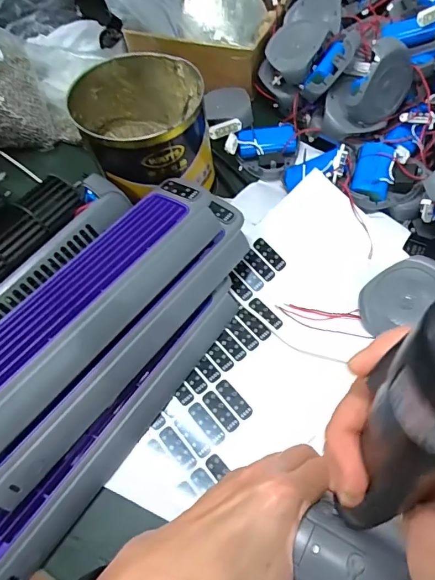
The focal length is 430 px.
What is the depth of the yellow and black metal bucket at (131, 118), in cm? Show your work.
Edges: (141, 52), (140, 199)
Physical size: about 14.6 cm
Apparent size = sqrt((141 - 140)^2 + (199 - 52)^2) = 147 px
Distance from the camera = focal length * physical size / apparent size = 430 * 14.6 / 147 = 42.7 cm
